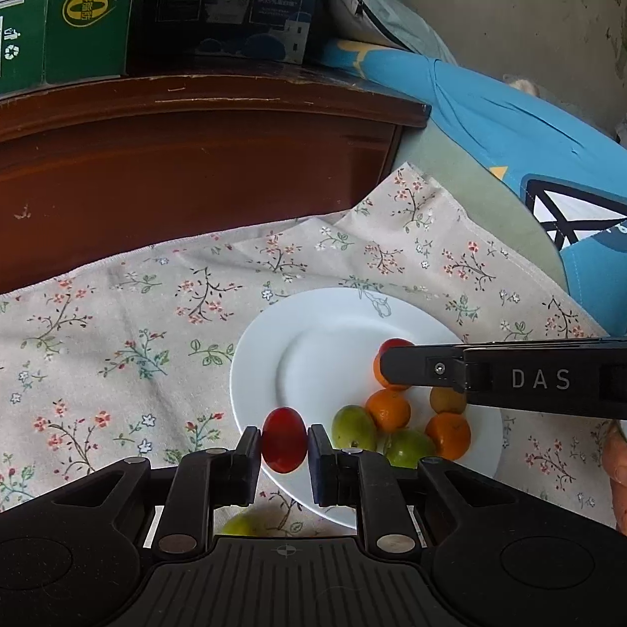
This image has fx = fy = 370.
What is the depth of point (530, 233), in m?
0.275
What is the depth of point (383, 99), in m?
0.294
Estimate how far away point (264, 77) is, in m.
0.237
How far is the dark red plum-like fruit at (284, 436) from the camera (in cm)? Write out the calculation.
Physical size ~ 2.7 cm
Opposite edges: (284, 407), (284, 473)
Size in pixels = 473 - 407 = 66 px
Distance from the camera = focal length * physical size / size in pixels = 370 * 2.7 / 66 = 15.1 cm
